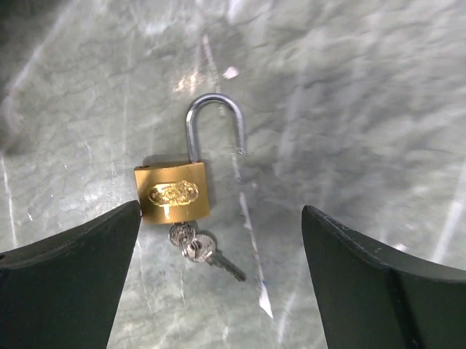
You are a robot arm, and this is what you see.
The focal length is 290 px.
**Question:** Seen in this image, does the gripper lie right or left of the key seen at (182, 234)?
A) left
B) right
**Answer:** B)

**Question:** If the gripper stays put, must the padlock move to the right to align with it?
A) No
B) Yes
**Answer:** B)

